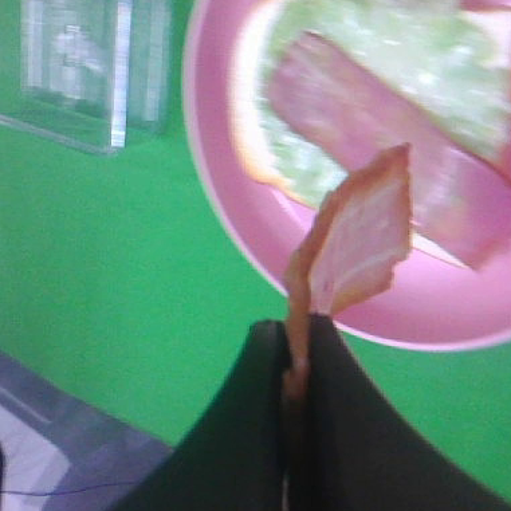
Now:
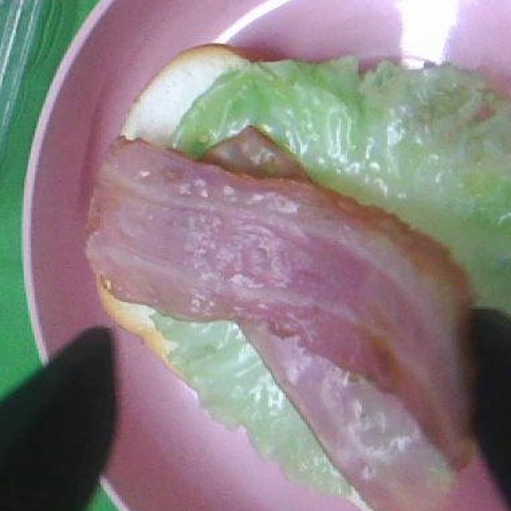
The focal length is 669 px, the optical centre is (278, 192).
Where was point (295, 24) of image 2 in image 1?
out of view
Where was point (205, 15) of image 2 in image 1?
out of view
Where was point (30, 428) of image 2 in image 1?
on the gripper
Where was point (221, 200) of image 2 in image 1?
[294, 72]
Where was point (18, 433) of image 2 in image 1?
on the gripper
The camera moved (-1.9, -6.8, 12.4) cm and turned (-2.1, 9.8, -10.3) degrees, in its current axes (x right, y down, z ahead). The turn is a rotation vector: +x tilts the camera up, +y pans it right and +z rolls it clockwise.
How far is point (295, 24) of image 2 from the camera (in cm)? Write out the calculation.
Match in image 1: out of view, so can't triangulate
Estimated depth ≈ 19.2 cm
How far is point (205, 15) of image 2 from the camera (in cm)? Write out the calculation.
Match in image 1: out of view, so can't triangulate
Estimated depth ≈ 19.6 cm
